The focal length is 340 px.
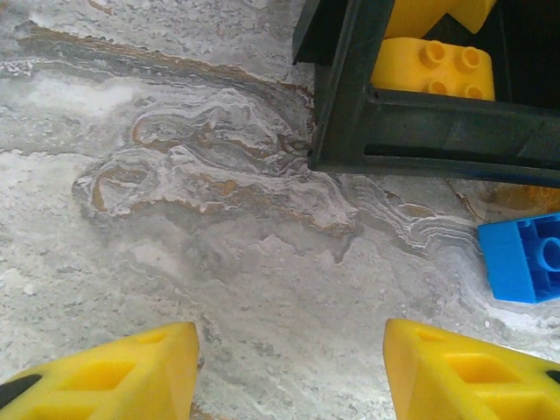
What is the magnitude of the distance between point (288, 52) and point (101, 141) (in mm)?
83

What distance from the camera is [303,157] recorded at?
0.140 metres

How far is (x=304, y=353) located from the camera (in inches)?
5.02

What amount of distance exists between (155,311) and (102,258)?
0.026 meters

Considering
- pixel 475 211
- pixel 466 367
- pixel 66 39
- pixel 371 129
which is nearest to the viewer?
pixel 466 367

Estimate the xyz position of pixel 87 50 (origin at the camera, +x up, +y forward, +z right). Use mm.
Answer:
(60, 127, -74)

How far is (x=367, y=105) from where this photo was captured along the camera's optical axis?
0.096 m

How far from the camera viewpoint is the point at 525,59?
0.522 feet

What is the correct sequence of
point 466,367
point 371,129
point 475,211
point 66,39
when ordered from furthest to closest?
point 475,211, point 66,39, point 371,129, point 466,367

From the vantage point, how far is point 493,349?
0.229 feet

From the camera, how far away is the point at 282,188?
0.136 meters

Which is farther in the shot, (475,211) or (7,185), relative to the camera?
(475,211)

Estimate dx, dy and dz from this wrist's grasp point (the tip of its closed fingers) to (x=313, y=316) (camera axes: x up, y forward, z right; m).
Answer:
(-0.005, 0.038, 0.010)

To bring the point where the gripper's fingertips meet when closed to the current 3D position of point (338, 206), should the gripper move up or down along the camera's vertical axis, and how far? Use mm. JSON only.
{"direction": "up", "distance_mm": 37}

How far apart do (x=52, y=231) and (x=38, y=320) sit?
0.029 meters

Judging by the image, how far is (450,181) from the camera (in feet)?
0.504

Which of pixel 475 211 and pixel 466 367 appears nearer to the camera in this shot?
pixel 466 367

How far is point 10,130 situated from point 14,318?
63 mm

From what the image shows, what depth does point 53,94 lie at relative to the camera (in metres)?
0.122

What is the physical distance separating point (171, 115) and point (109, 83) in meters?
0.025

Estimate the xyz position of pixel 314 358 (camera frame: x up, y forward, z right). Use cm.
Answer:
(-5.5, 12.8, 1.1)

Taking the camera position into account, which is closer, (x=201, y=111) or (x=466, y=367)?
(x=466, y=367)

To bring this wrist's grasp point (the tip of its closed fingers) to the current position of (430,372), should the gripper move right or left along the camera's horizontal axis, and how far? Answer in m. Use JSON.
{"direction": "right", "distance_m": 0.026}

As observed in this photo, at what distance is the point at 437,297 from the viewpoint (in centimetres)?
14.3

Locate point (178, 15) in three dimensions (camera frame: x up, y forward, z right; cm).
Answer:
(7.9, 13.8, -4.3)

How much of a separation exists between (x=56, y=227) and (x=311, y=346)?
0.326 ft

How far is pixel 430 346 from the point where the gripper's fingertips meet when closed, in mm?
37
